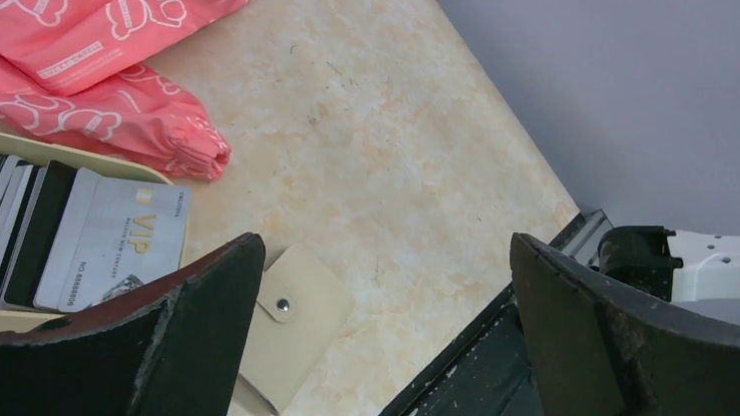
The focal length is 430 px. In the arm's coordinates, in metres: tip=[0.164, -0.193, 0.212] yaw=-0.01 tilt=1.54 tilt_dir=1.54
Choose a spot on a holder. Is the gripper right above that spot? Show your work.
Holder: at (297, 324)
Where the gripper would land: (209, 373)
Error right in the picture ≈ 0.051 m
Error up in the picture ≈ 0.039 m
Picture right, in the arm's axes = (cos(yaw), sin(yaw)) = (cos(-0.01), sin(-0.01)) = (1.000, -0.010)
Picture up, in the arm's axes = (-sin(yaw), cos(yaw)) = (0.010, 1.000)
Move = error right × picture right + error up × picture up = 0.051 × (1.000, -0.010) + 0.039 × (0.010, 1.000) = (0.051, 0.038) m
Target = tip + move = (0.164, -0.193) + (0.051, 0.038) = (0.215, -0.155) m
Distance to move = √(0.051² + 0.038²) = 0.064 m
Lined up (within 0.02 m)? 0.064 ≥ 0.02, so no
